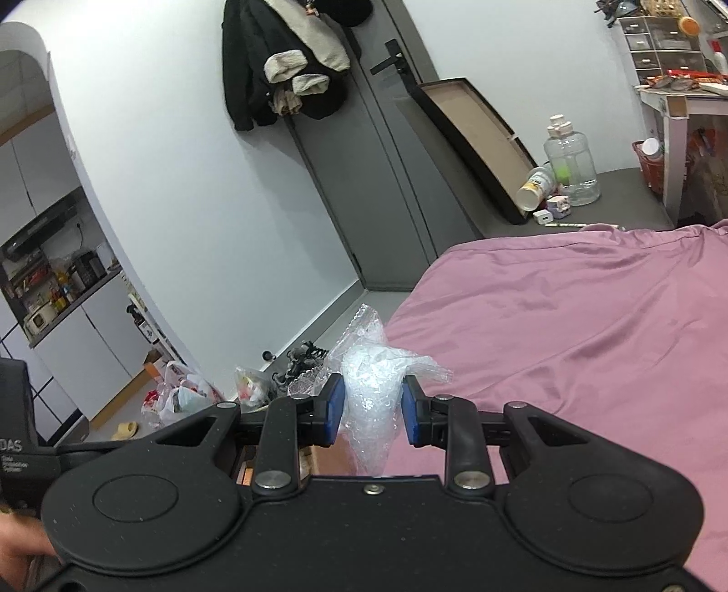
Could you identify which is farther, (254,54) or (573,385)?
(254,54)

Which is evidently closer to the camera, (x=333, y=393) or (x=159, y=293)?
(x=333, y=393)

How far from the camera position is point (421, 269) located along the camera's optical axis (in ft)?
5.062

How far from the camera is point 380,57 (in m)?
0.999

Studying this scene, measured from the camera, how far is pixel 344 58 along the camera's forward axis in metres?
0.996

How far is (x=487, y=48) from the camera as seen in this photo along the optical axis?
79.5 centimetres

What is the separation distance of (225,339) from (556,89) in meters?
1.479

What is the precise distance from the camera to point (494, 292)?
495 mm

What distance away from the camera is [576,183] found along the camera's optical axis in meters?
0.708

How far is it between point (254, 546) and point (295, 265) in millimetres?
1536

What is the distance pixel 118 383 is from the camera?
184.2 centimetres

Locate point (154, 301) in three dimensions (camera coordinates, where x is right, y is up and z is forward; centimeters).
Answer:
(-80.4, -0.1, 105.7)

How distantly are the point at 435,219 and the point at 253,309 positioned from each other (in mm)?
839

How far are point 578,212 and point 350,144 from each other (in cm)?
97.7

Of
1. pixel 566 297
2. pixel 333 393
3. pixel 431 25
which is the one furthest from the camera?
pixel 431 25

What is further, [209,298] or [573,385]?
[209,298]

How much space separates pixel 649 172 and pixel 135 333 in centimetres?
273.6

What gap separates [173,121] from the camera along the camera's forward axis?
1.030 m

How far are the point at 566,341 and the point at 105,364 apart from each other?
2542 mm

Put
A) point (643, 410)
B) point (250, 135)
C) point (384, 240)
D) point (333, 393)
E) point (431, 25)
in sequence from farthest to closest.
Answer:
point (384, 240) → point (250, 135) → point (431, 25) → point (643, 410) → point (333, 393)

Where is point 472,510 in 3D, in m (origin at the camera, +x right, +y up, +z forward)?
(0.017, -0.036, 0.048)

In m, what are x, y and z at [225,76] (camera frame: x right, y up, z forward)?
(-0.626, 0.941, 1.102)

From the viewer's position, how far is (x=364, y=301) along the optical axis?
1.736 metres
